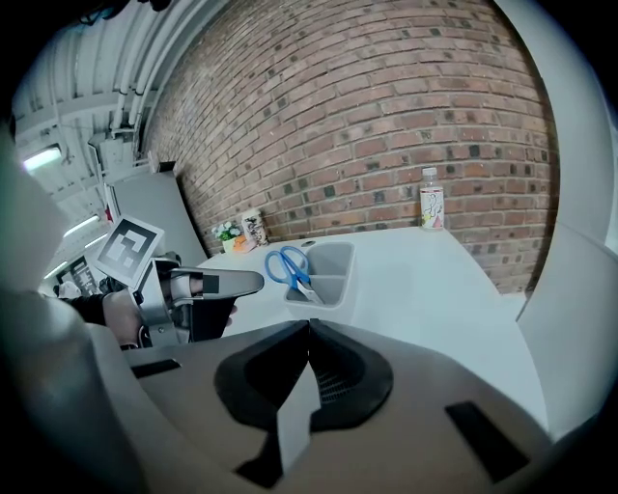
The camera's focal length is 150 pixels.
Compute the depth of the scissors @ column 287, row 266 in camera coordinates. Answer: Relative to the camera, the scissors @ column 287, row 266 sits at a depth of 22.1cm.
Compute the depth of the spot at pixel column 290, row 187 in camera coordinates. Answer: Relative to the camera, the spot at pixel column 290, row 187 sits at a depth of 58.9cm.
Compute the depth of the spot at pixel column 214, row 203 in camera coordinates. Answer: Relative to the camera, the spot at pixel column 214, row 203 sits at a depth of 84.3cm.
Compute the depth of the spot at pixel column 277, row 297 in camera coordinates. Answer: Relative to the camera, the spot at pixel column 277, row 297 sits at a depth of 31.0cm.
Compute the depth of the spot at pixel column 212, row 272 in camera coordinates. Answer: Relative to the camera, the spot at pixel column 212, row 272 sits at a depth of 14.2cm.
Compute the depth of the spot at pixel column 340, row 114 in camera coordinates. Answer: Relative to the camera, the spot at pixel column 340, row 114 sits at a depth of 38.4cm.
